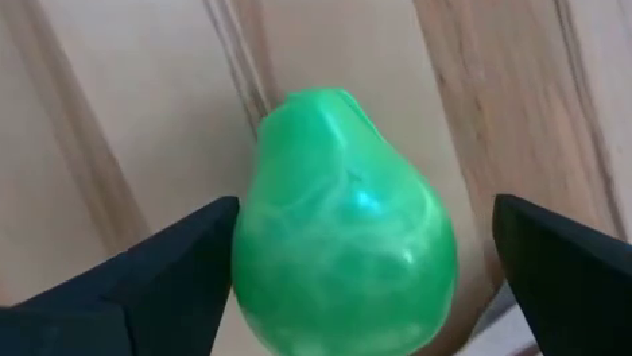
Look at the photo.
The gripper tips — how far from the green pear?
A: 0.017 m
B: 0.009 m
C: 0.030 m
Answer:
C: 0.030 m
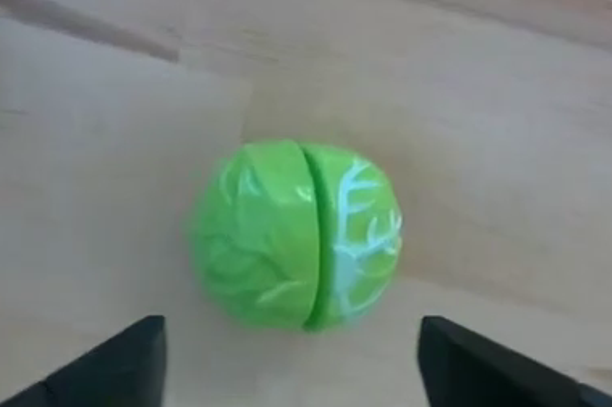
The gripper tips — how far from the green toy cabbage at 298,235?
A: 0.003 m
B: 0.026 m
C: 0.013 m
D: 0.006 m
Answer:
B: 0.026 m
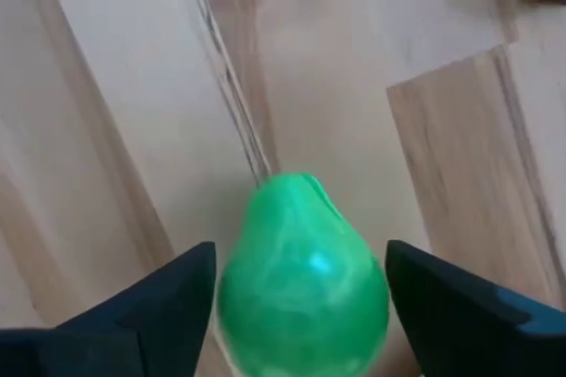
The gripper tips — how far from the green toy pear, in m?
Answer:
0.024 m
